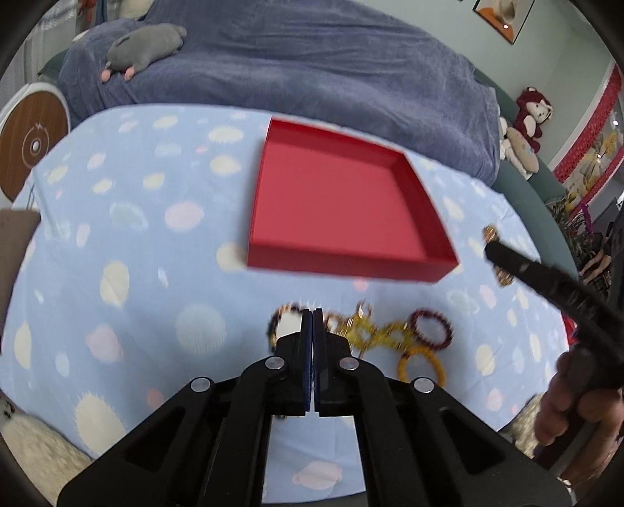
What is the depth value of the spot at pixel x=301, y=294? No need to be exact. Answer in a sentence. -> The depth at the spot at pixel x=301, y=294 is 23 cm.
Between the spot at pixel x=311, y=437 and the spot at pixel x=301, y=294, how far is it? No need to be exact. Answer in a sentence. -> The segment joining the spot at pixel x=301, y=294 and the spot at pixel x=311, y=437 has a length of 14 cm.
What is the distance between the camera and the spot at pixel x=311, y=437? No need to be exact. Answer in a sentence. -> The spot at pixel x=311, y=437 is at a depth of 16 cm.
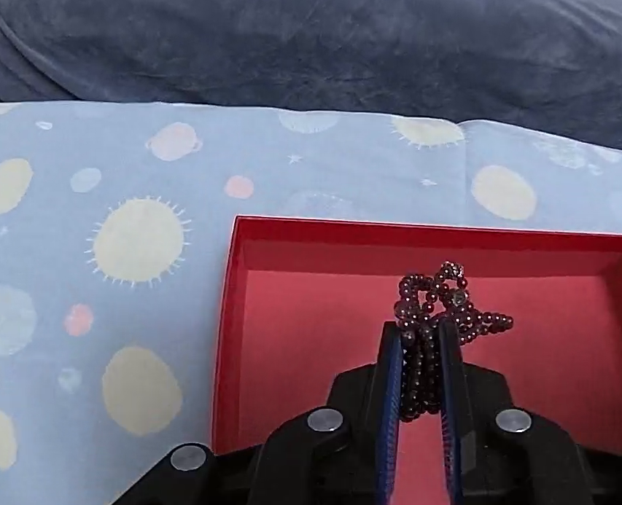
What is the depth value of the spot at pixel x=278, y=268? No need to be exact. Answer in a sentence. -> The depth at the spot at pixel x=278, y=268 is 25 cm.
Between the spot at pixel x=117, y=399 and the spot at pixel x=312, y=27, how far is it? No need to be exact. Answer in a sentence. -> The segment joining the spot at pixel x=312, y=27 and the spot at pixel x=117, y=399 has a length of 60 cm.
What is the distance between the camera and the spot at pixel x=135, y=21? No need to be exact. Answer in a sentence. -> The spot at pixel x=135, y=21 is at a depth of 62 cm.
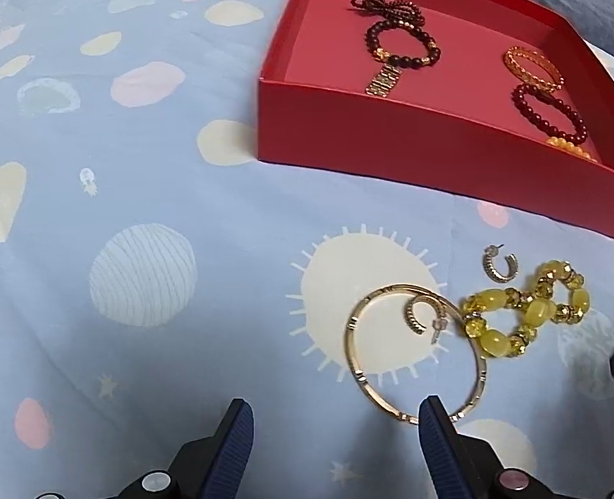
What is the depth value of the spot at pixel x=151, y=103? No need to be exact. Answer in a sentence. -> The depth at the spot at pixel x=151, y=103 is 20 cm.
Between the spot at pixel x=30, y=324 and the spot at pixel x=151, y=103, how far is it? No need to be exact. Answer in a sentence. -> The segment joining the spot at pixel x=151, y=103 and the spot at pixel x=30, y=324 has a length of 14 cm.
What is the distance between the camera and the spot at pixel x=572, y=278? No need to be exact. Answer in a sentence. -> The spot at pixel x=572, y=278 is at a depth of 17 cm.
